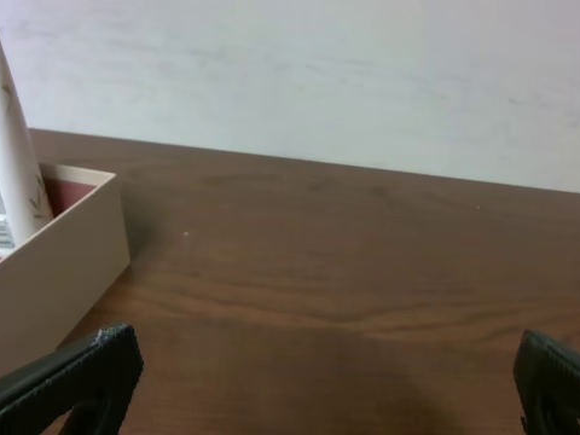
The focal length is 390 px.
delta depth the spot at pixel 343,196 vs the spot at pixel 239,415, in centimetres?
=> 26.8 cm
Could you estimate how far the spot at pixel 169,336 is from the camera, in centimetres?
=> 30.9 cm
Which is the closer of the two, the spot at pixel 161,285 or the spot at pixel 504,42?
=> The spot at pixel 161,285
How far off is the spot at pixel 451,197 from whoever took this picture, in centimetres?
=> 55.4 cm
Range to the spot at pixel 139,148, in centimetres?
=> 60.3 cm
